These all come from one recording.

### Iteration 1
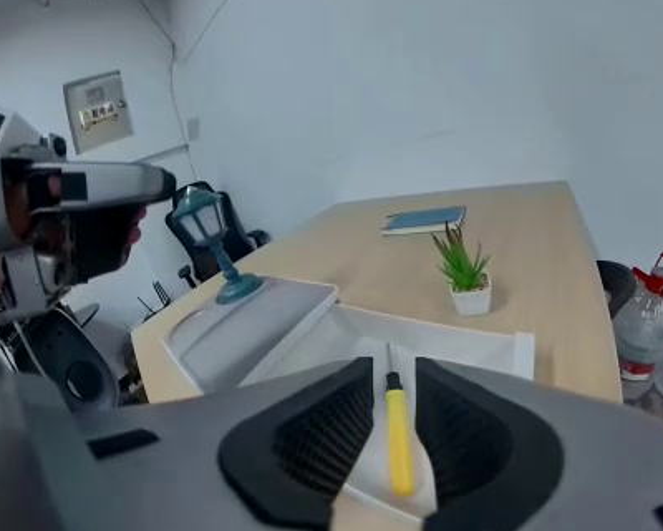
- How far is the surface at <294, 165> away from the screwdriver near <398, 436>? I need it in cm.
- approx. 131.7 centimeters

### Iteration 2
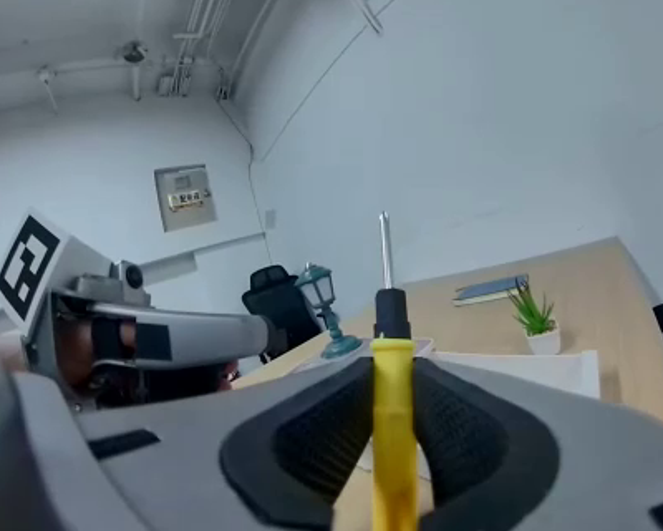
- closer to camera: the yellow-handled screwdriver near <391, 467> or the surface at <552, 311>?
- the yellow-handled screwdriver near <391, 467>
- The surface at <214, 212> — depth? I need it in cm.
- approx. 222.3 centimeters
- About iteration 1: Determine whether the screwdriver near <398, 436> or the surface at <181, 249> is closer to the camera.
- the screwdriver near <398, 436>
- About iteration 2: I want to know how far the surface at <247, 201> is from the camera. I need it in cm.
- approx. 238.0 centimeters
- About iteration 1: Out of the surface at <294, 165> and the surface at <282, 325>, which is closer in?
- the surface at <282, 325>
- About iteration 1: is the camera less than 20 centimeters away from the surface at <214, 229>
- no
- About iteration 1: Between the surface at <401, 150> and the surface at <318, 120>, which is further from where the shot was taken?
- the surface at <318, 120>
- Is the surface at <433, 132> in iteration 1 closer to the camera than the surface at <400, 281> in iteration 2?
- yes
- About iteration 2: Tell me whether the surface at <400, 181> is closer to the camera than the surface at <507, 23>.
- no
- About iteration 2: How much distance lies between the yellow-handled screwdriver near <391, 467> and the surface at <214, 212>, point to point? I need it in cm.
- approx. 244.6 centimeters
